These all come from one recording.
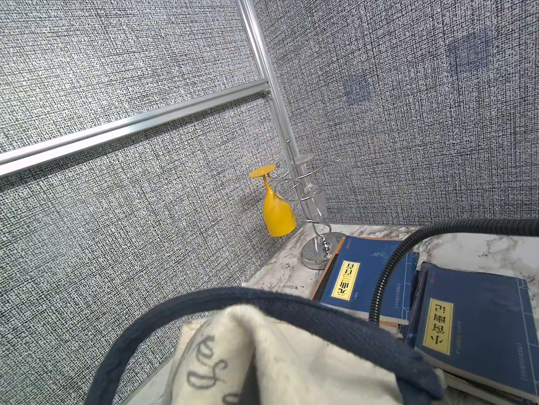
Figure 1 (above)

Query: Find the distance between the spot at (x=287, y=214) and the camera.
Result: 64.3 centimeters
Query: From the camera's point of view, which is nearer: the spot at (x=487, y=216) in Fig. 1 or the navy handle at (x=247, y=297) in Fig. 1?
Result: The navy handle at (x=247, y=297) in Fig. 1
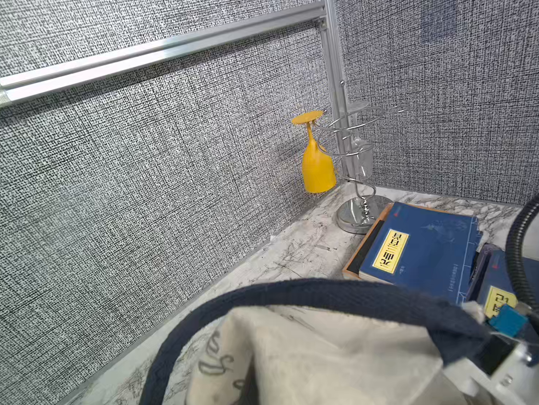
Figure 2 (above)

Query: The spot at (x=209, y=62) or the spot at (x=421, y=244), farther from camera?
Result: The spot at (x=209, y=62)
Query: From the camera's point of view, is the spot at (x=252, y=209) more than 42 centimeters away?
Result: Yes
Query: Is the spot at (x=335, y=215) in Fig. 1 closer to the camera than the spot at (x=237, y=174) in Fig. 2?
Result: No
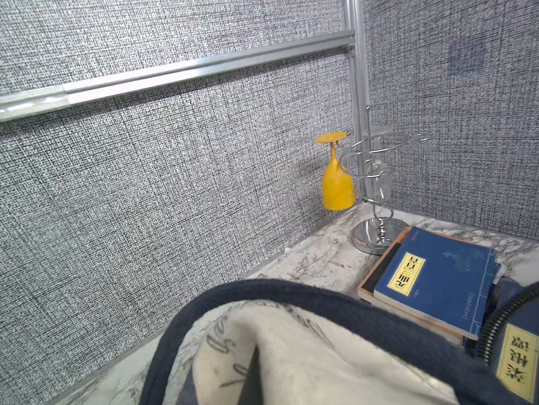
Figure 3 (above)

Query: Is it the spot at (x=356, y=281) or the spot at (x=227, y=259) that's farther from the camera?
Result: The spot at (x=227, y=259)
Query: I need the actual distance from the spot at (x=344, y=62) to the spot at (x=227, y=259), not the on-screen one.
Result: 65.3 centimeters
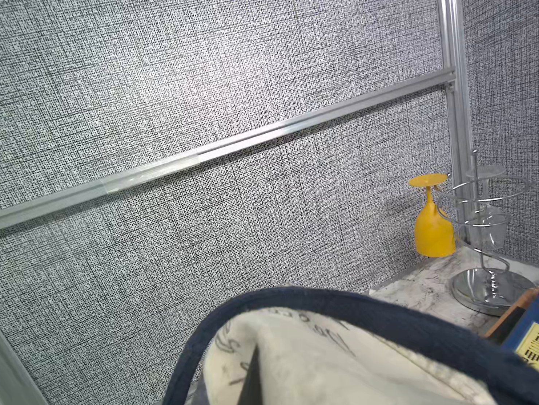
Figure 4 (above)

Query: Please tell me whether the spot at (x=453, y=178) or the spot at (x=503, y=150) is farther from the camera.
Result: The spot at (x=453, y=178)
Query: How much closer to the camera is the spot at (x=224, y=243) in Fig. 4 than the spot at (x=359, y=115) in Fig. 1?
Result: 12.3 centimeters
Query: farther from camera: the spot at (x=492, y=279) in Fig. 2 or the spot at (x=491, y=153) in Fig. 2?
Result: The spot at (x=491, y=153) in Fig. 2
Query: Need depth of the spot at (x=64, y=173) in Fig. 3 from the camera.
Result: 42.6 centimeters
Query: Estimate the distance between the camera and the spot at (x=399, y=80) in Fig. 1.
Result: 60.2 centimeters
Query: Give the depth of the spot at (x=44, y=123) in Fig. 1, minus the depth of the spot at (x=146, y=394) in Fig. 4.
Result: -10.2 centimeters
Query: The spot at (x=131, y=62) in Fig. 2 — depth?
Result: 43.8 centimeters
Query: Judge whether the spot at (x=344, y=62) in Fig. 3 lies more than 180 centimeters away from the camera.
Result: No
